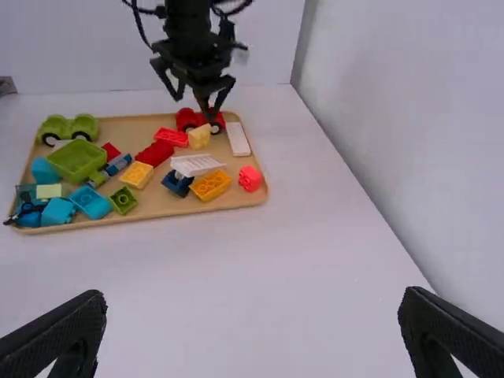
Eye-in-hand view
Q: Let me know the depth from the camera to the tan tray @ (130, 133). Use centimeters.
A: 59.3 centimeters
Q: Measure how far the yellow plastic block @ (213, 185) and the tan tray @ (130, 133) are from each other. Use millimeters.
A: 226 millimeters
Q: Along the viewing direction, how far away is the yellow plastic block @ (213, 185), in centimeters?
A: 48.9 centimeters
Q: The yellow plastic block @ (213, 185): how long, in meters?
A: 0.062 meters
